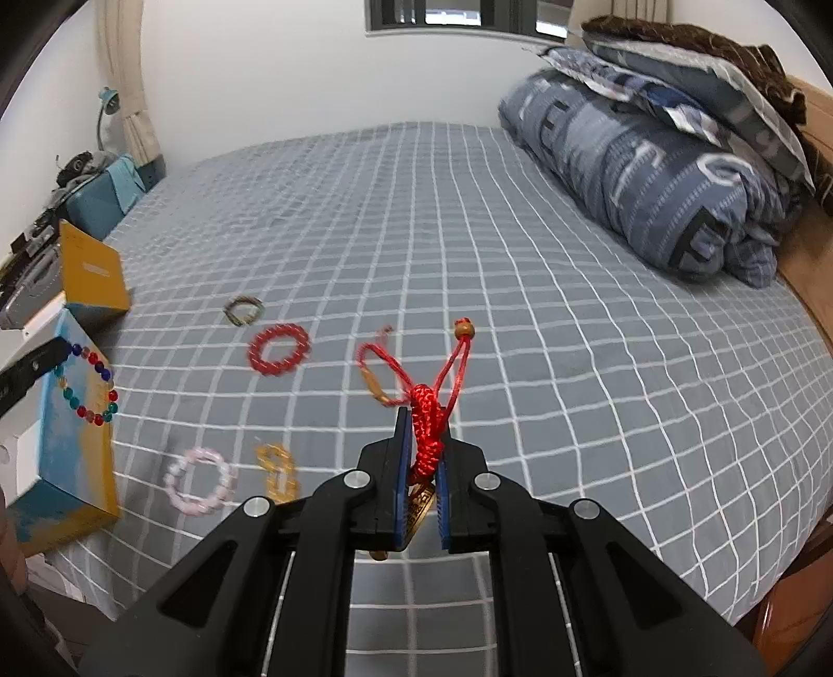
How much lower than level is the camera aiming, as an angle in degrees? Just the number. 45
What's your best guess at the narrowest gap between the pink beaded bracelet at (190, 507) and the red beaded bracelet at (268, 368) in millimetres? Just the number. 96
